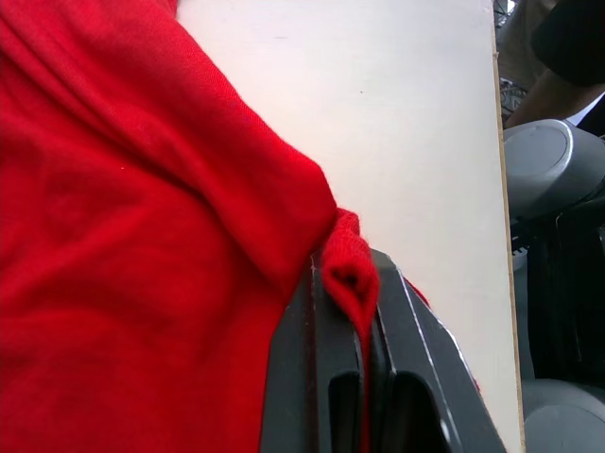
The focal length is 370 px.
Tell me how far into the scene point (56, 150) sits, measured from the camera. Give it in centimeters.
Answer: ~10.9 centimeters
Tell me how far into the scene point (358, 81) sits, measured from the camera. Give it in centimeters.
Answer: ~17.6 centimeters
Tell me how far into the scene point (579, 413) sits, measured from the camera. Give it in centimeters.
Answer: ~23.6 centimeters
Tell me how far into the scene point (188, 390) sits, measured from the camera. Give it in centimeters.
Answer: ~8.9 centimeters
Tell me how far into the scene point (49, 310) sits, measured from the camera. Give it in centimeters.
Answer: ~9.3 centimeters
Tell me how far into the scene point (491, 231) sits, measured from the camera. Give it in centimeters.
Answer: ~14.4 centimeters
